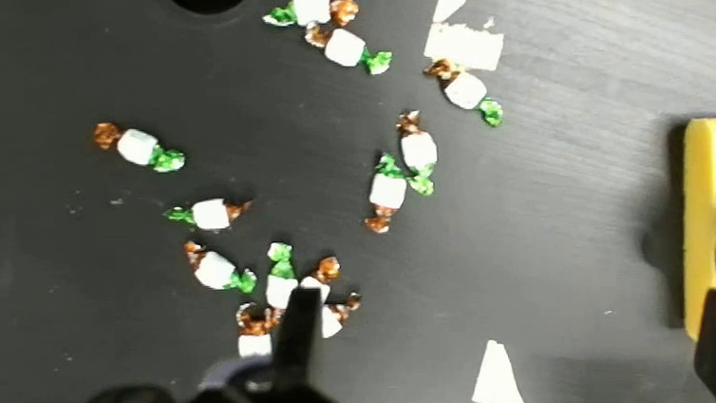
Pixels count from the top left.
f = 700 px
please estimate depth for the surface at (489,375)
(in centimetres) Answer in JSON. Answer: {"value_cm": 51.9}
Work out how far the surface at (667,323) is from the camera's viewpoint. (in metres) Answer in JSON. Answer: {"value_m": 0.508}
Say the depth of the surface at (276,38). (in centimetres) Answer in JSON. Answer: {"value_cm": 48.4}
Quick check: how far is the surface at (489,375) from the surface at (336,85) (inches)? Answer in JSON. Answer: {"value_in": 9.6}
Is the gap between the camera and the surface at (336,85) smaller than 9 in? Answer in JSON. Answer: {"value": false}
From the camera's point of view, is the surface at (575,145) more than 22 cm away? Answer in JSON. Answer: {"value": true}
